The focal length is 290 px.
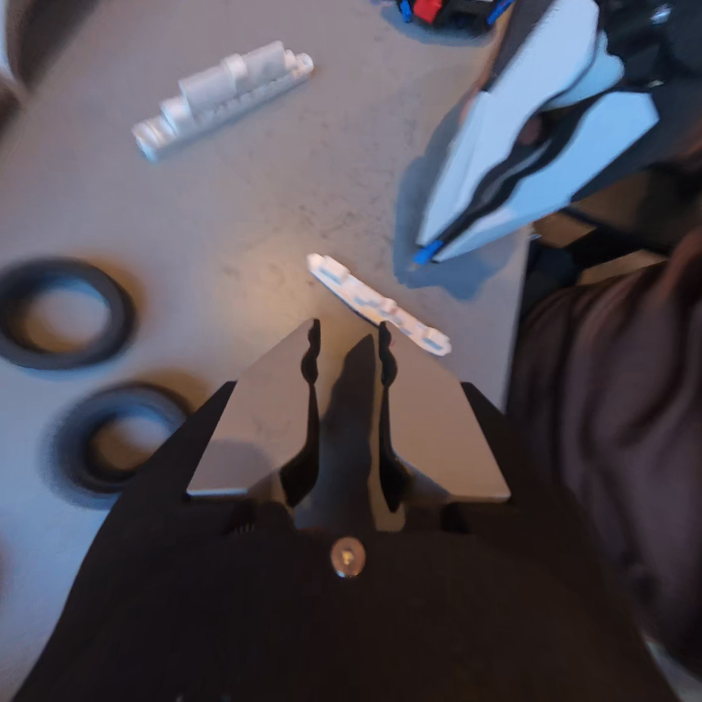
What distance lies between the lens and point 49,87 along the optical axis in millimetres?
123

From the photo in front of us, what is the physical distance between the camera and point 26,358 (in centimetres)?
10.0

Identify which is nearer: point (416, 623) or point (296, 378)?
point (416, 623)

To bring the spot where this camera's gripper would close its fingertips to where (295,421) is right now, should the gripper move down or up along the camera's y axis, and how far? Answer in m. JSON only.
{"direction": "down", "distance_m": 0.034}

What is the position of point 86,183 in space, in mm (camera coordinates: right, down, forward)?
(-111, -70, 124)

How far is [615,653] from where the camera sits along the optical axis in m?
0.04

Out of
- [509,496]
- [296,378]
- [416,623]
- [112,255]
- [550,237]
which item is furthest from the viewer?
[550,237]

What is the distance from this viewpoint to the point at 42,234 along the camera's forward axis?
0.383ft

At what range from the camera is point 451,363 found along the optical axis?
0.609 ft

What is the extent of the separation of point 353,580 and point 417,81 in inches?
10.55

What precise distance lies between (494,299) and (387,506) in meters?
0.15

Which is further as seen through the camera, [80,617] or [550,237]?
[550,237]

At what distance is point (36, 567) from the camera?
106 millimetres

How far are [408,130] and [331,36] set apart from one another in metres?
0.07

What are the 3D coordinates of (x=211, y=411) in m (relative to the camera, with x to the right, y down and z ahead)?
(-0.039, 0.017, 0.083)

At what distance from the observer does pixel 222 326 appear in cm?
13.8

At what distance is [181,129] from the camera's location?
13.4cm

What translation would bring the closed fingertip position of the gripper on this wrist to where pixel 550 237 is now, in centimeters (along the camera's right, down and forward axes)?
(28.9, -14.9, 27.4)

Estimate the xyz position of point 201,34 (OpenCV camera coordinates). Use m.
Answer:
(-0.075, -0.159, 0.148)

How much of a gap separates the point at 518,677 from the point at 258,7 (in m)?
0.27

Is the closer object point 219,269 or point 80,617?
point 80,617

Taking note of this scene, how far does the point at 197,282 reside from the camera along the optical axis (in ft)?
0.45

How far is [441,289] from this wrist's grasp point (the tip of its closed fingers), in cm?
7.3

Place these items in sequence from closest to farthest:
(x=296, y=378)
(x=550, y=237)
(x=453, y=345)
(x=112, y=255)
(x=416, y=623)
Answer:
(x=416, y=623)
(x=296, y=378)
(x=112, y=255)
(x=453, y=345)
(x=550, y=237)

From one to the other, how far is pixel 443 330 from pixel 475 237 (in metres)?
0.06

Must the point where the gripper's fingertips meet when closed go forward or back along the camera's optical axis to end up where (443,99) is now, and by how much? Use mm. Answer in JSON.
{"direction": "forward", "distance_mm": 52}

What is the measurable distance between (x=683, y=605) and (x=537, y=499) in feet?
0.92
